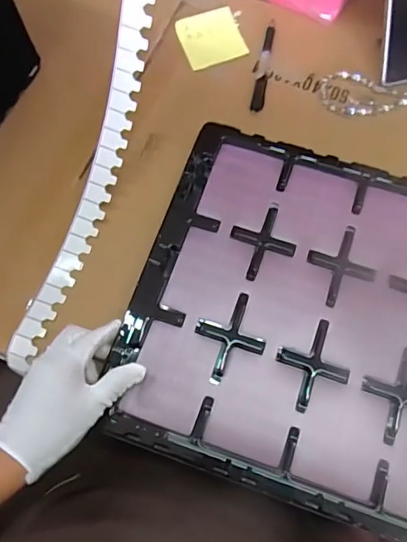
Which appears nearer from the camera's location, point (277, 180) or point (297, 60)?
point (277, 180)

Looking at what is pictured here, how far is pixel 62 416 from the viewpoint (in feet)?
1.266

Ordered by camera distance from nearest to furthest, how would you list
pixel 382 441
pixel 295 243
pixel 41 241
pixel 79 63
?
pixel 382 441, pixel 295 243, pixel 41 241, pixel 79 63

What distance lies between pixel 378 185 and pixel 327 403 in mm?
230

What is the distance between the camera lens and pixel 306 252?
1.570 ft

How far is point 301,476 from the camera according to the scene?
0.412m

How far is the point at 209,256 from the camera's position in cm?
48.4

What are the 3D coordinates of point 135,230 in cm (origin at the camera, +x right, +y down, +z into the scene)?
(-7.5, -4.5, 52.8)

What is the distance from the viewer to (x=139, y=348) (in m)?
0.457

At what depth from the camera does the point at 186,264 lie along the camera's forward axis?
0.482 meters

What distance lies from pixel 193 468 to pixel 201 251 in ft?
0.671

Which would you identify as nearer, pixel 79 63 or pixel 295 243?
pixel 295 243

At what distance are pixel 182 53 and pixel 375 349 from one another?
16.50 inches

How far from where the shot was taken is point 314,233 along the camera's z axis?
48.3cm

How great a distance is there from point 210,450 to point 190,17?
51.7cm

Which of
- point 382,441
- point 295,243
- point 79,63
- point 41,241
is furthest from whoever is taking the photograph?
point 79,63

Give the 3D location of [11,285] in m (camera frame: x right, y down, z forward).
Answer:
(-0.208, 0.016, 0.516)

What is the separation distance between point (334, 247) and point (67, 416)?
296 millimetres

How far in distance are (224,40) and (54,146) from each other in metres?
0.250

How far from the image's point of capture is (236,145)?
51.6 centimetres

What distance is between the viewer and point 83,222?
51.6 centimetres

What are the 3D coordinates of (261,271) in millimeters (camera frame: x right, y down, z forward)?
(58, 1, 475)

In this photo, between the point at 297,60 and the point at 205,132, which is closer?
the point at 205,132
